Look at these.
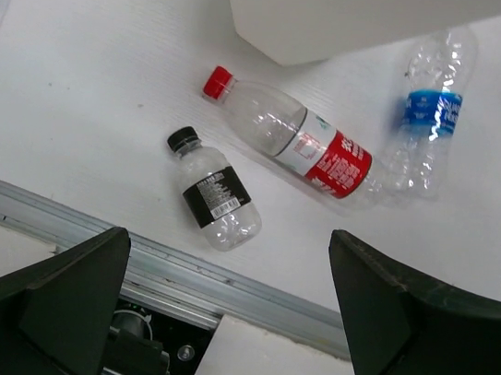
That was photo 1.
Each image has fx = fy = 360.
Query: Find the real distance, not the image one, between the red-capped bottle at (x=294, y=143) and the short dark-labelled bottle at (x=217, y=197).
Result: Approx. 3.8 in
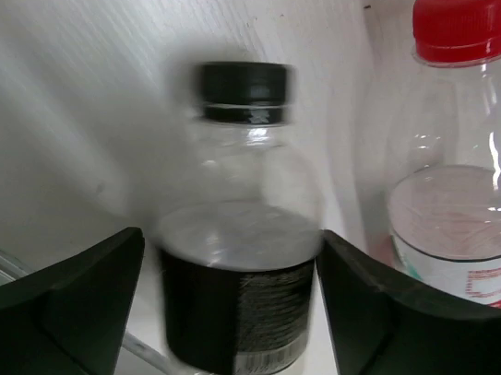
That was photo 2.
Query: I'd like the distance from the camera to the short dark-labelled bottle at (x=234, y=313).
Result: Approx. 4.4 in
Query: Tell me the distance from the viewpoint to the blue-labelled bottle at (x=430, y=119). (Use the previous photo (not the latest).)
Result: Approx. 16.0 in
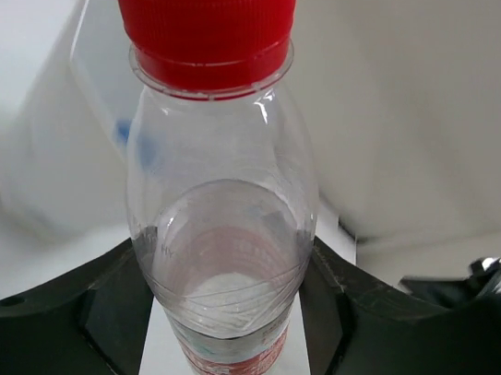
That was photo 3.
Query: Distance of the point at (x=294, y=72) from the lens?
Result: Approx. 28.2 in
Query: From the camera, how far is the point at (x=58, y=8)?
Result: Approx. 23.0 in
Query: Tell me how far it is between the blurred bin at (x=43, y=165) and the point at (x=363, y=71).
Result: Approx. 22.5 in
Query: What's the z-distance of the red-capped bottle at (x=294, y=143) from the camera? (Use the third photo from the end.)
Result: Approx. 14.5 in
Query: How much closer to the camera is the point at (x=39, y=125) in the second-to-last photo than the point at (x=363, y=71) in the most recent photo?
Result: 22.1 in
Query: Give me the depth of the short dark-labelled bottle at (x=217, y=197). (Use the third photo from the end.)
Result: Approx. 14.0 in
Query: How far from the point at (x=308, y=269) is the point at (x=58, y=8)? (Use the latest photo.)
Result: Approx. 25.8 in
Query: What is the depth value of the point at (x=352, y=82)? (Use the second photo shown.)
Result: Approx. 6.2 in
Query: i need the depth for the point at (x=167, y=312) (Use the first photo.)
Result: Approx. 16.7 in
